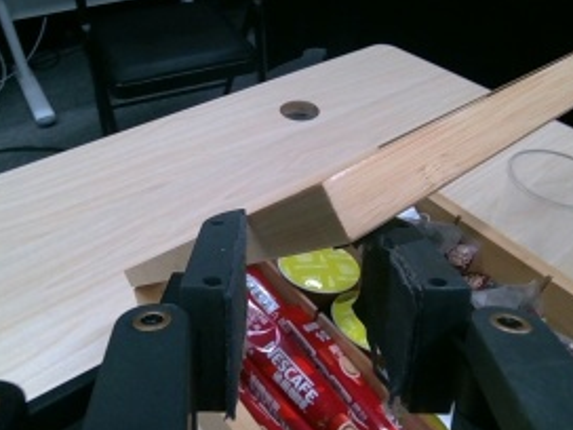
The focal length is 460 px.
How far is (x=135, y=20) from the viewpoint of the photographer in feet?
4.216

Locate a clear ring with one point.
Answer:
[561,180]

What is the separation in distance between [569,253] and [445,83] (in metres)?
0.322

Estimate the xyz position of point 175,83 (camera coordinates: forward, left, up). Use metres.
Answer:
(1.121, 0.272, 0.323)

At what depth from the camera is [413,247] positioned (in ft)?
0.257

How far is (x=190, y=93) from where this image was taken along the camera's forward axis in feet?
5.811

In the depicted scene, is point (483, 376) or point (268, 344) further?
point (268, 344)

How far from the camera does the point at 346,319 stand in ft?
0.875

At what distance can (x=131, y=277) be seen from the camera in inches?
10.80

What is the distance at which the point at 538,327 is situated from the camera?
0.211 feet

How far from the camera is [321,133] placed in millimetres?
542

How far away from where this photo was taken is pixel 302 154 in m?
0.510

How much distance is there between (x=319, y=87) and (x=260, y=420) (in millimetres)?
486

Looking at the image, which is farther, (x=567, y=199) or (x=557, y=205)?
(x=567, y=199)

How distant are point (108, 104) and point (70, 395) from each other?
3.958 ft

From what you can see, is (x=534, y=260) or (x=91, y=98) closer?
(x=534, y=260)

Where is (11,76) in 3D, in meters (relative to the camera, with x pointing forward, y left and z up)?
(1.848, 1.136, 0.570)

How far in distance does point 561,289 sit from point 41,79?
2065mm
